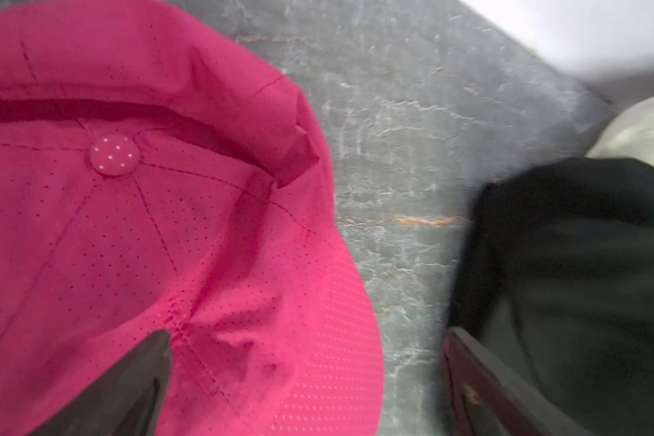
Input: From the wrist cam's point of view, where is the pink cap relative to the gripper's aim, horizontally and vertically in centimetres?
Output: 7.2 centimetres to the left / 4.4 centimetres up
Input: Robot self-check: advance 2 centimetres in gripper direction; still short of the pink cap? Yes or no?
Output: yes
